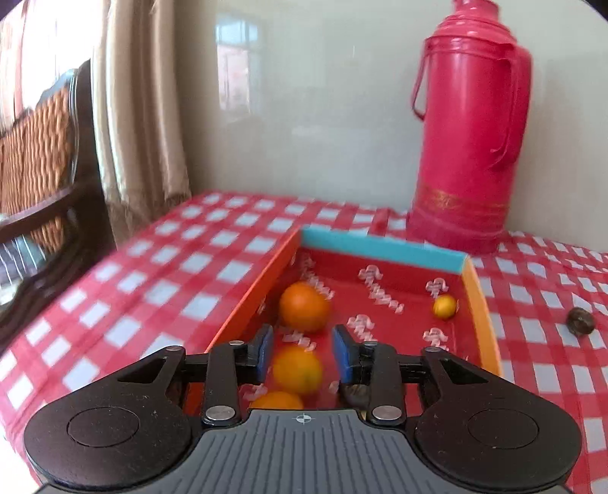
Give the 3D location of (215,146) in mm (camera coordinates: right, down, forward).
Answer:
(-181, -242, 538)

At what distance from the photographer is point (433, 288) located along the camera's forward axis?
0.256 meters

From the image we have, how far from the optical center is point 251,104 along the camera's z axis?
470 mm

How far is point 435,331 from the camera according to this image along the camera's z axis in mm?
228

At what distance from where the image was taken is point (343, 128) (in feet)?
1.462

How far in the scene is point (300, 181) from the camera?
0.520 meters

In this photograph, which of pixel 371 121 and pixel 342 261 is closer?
pixel 342 261

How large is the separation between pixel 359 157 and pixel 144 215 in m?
0.432

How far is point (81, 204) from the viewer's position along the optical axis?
499 millimetres

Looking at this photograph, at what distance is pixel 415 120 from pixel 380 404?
45.8cm

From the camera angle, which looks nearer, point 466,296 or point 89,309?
point 466,296

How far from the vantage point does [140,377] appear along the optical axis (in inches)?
2.97

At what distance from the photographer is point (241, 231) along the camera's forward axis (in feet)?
1.270

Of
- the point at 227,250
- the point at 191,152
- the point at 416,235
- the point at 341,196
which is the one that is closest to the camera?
the point at 227,250

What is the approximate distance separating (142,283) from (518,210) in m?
0.601

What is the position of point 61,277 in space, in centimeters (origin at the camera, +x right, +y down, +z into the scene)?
(-56.9, 3.6, 48.8)

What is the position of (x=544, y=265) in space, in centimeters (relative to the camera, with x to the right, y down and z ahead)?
(35.7, 0.4, 30.4)

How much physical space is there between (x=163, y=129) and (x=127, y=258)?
0.295m

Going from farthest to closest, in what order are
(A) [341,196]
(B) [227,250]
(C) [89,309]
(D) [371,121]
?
1. (A) [341,196]
2. (D) [371,121]
3. (B) [227,250]
4. (C) [89,309]

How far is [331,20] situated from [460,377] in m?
0.522

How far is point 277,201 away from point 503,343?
0.404m

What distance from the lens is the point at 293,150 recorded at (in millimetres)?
494

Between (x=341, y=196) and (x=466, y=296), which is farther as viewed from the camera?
(x=341, y=196)
